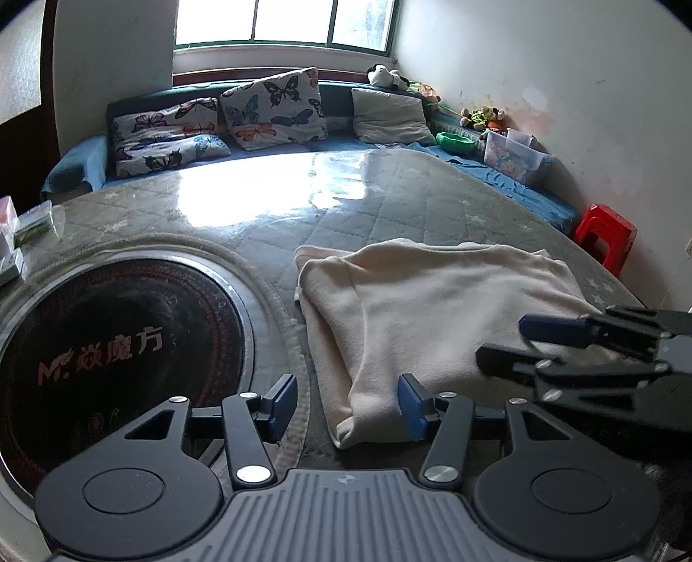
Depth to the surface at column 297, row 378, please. roughly 0.185 m
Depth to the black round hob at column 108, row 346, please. roughly 0.180 m
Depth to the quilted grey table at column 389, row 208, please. roughly 0.377 m
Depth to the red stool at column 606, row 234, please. roughly 1.236 m
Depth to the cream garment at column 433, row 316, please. roughly 0.208 m
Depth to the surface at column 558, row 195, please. roughly 1.662 m
